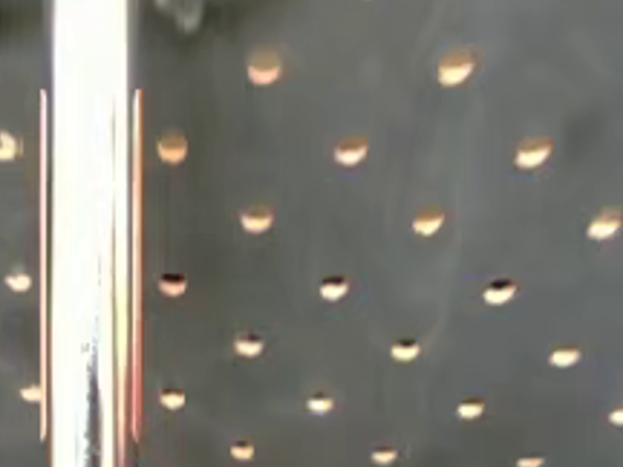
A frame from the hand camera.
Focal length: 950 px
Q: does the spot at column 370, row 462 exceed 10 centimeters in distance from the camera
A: yes
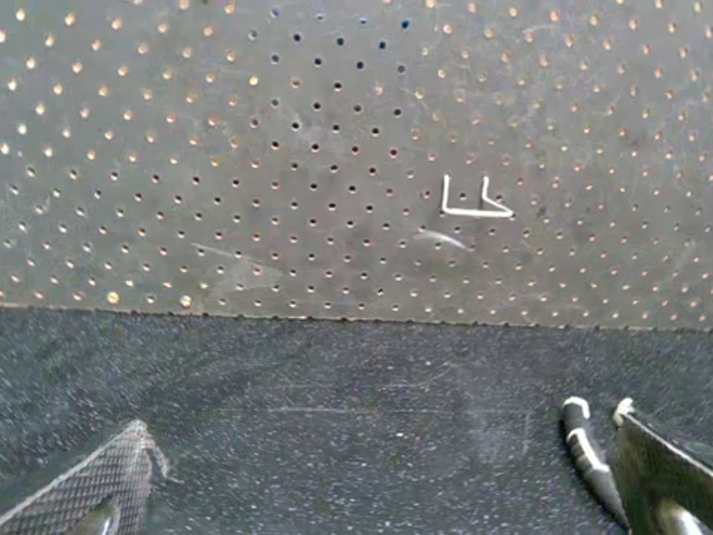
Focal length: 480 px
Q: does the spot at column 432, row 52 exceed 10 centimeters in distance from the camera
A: yes
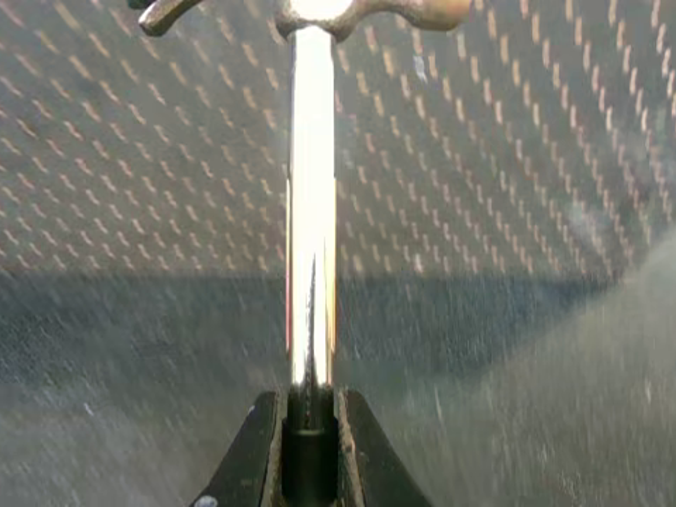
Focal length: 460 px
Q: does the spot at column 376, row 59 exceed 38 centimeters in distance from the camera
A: no
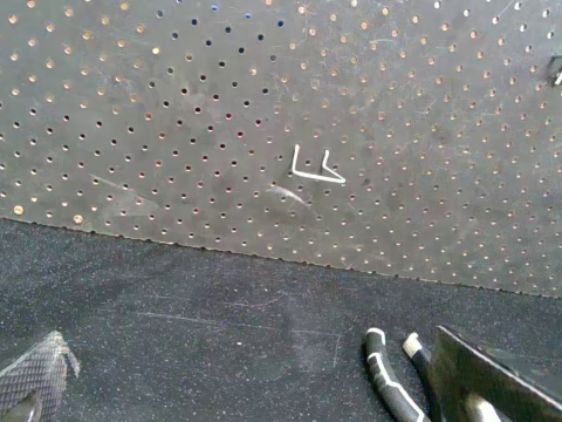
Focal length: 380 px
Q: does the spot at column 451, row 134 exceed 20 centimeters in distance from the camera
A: yes
